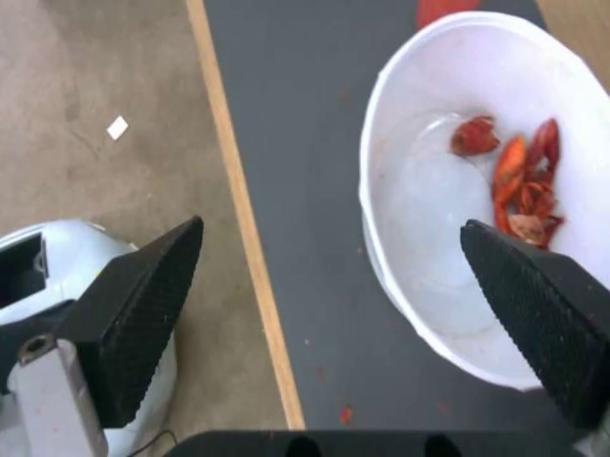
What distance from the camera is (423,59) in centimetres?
28.3

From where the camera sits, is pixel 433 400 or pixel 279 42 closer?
pixel 433 400

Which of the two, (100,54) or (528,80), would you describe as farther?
(100,54)

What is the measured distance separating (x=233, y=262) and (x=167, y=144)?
41.2 cm

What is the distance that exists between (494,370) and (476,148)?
0.183 metres

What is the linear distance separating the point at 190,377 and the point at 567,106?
1050mm

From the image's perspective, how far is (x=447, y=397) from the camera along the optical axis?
30.4cm

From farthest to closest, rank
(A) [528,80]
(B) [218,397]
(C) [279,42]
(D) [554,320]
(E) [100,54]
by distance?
(E) [100,54], (B) [218,397], (C) [279,42], (A) [528,80], (D) [554,320]

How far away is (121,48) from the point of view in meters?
1.173

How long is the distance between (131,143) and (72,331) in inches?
47.90

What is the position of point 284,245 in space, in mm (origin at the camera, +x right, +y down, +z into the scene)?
(-22, 14, 321)

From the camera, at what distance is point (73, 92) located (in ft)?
3.714

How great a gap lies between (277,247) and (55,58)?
1.325 meters

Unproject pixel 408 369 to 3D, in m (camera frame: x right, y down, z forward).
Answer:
(0.102, 0.106, 0.307)

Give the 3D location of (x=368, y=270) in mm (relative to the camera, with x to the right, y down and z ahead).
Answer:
(64, 33, 321)

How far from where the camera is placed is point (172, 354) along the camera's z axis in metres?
0.917

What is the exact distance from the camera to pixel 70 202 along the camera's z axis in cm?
106.8

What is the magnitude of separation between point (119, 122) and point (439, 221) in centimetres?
118.0

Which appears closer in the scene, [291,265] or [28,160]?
[291,265]

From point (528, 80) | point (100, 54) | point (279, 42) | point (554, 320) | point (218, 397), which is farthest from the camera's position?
point (100, 54)

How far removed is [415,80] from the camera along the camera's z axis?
29.9 centimetres

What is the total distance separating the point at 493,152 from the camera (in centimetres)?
34.9

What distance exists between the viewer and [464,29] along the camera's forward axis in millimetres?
274
